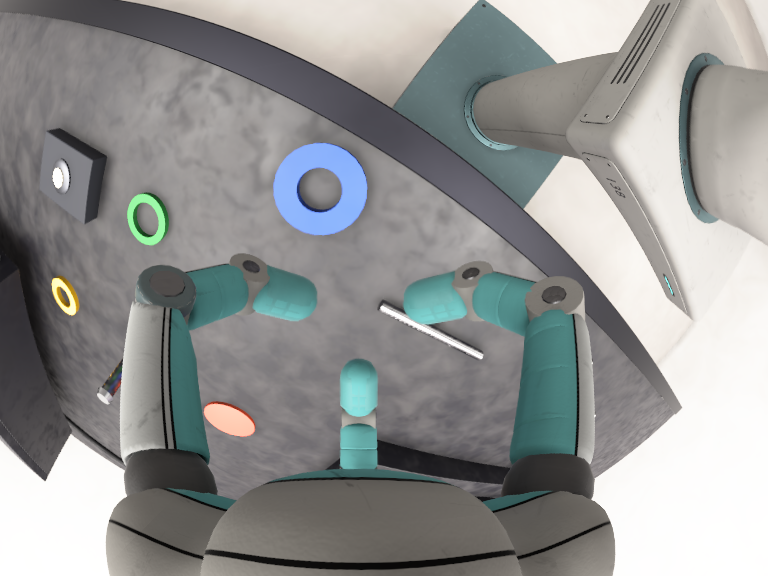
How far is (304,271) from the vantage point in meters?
0.318

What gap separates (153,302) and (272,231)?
0.236 metres

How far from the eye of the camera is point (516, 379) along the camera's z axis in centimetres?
42.8

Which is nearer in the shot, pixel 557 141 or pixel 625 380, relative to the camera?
pixel 557 141

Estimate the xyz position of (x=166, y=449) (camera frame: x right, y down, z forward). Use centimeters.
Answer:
(-4.7, 3.5, 4.6)

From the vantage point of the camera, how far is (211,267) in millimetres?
102

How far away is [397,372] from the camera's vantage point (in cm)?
40.1

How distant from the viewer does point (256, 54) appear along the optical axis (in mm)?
197

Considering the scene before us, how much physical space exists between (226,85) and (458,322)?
37.4 cm

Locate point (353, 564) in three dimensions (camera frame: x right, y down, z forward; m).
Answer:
(-0.003, 0.024, 0.018)

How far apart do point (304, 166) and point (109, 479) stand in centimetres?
267.7

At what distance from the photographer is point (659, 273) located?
25.7 cm

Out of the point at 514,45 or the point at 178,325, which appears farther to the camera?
the point at 514,45

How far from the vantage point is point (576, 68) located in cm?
25.5

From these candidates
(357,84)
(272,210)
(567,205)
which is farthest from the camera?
(567,205)

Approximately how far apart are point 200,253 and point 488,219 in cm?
32.4

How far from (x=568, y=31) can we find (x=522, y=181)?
78.6 cm

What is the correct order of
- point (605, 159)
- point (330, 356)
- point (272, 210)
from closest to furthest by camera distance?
1. point (605, 159)
2. point (272, 210)
3. point (330, 356)

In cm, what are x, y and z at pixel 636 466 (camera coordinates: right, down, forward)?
(202.4, 143.1, 145.8)

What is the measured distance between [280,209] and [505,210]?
228 millimetres

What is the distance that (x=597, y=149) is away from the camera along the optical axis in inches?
6.70

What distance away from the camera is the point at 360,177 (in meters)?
0.260

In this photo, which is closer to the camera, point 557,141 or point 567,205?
point 557,141
